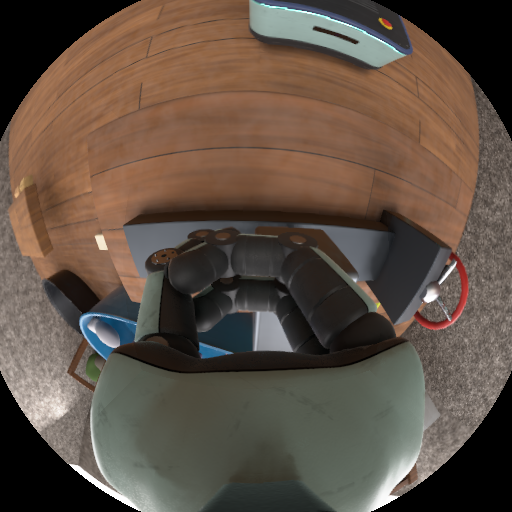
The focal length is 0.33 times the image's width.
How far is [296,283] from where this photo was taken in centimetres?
7.1

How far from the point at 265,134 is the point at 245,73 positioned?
423 mm

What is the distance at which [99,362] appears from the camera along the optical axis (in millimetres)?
1374

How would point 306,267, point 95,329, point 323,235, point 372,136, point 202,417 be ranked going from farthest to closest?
point 95,329
point 372,136
point 323,235
point 306,267
point 202,417

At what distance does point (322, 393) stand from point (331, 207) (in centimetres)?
32.3

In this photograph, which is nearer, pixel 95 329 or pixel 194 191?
pixel 194 191

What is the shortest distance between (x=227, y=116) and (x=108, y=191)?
29.2 centimetres

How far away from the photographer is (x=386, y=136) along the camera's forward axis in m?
0.204

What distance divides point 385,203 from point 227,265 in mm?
374

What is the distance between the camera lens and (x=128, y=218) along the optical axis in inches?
11.35

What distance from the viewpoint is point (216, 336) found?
1.672ft

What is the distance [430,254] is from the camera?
167 millimetres

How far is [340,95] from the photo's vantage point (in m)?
0.351

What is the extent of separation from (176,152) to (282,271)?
28.2 cm

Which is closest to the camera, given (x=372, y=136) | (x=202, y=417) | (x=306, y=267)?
(x=202, y=417)

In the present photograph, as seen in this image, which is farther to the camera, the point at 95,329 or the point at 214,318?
the point at 95,329

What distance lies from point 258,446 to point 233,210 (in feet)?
0.976

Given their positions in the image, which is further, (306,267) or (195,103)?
(195,103)

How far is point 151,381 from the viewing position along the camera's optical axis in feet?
0.083

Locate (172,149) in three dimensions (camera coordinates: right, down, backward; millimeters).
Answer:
(-145, -185, -228)

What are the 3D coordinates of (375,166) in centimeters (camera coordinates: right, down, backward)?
(23.5, -17.6, -24.2)

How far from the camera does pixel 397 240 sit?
0.249 meters

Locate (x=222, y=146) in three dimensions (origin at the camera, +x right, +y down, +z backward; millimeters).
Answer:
(-55, -179, -233)
